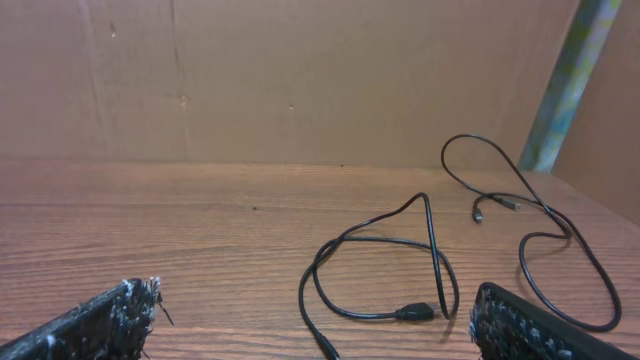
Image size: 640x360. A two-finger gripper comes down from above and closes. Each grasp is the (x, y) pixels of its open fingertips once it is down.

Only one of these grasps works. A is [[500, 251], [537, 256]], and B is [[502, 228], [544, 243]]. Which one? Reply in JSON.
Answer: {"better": "A", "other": "off_balance"}

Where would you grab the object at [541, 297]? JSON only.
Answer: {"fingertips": [[505, 253], [530, 260]]}

